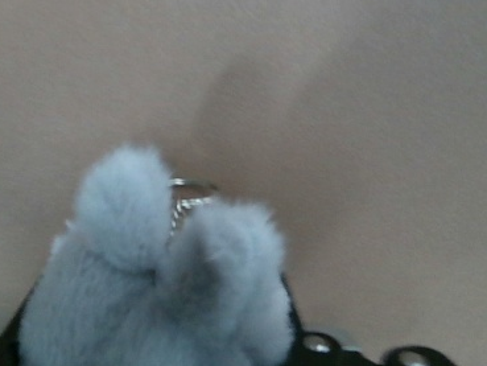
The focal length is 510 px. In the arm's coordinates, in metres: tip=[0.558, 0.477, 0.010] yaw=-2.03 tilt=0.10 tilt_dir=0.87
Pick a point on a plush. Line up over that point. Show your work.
Plush: at (155, 319)
Where the gripper would land: (162, 293)
Error right in the image: about 0.008 m
Error up in the image: about 0.022 m (as if seen from straight overhead; perspective puts the point's pixel below the landing spot)
Image right, in the arm's axes = (cos(yaw), sin(yaw)) = (cos(-2.03), sin(-2.03)) = (-0.443, -0.896)
Image up, in the arm's axes = (-sin(yaw), cos(yaw)) = (0.896, -0.443)
Move = error right * image right + error up * image up = 0.008 * (-0.443, -0.896) + 0.022 * (0.896, -0.443) = (0.016, -0.017) m
Target = tip + move = (0.558, 0.477) + (0.016, -0.017) = (0.574, 0.460) m
Distance to move = sqrt(0.016^2 + (-0.017)^2) = 0.023 m
Lined up before the move (within 0.02 m)? 0.023 >= 0.02, so no
